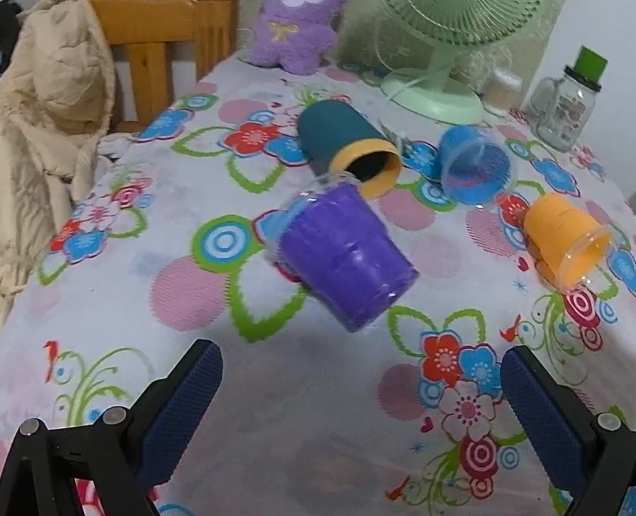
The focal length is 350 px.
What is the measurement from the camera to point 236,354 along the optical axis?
20.7 cm

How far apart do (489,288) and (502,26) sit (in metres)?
0.324

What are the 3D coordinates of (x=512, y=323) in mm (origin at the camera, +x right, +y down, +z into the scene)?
(151, 53, 239)

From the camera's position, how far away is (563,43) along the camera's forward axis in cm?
43.2

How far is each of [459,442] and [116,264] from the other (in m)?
0.269

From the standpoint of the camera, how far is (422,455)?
17.4cm

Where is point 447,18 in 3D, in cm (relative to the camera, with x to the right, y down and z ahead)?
(14.4, -28.2, 31.7)

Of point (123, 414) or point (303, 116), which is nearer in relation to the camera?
point (123, 414)

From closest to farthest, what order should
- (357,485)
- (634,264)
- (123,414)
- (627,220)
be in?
(123,414)
(357,485)
(634,264)
(627,220)

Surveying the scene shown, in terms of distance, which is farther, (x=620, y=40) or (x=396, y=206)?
(x=620, y=40)

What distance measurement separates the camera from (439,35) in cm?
35.1

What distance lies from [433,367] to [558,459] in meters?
0.152

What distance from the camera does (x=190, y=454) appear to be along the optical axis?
163 millimetres

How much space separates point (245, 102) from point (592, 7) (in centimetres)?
64.3

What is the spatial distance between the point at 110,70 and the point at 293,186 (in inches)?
22.71

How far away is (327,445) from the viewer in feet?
0.577

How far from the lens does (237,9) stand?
499mm

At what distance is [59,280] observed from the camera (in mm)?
217

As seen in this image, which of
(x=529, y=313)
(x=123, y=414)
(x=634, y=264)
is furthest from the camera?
(x=634, y=264)

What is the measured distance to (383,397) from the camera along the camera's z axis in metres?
0.198

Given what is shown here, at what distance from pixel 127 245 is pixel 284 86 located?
32.9cm

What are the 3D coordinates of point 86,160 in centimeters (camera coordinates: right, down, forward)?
(-39.7, -15.7, 47.7)
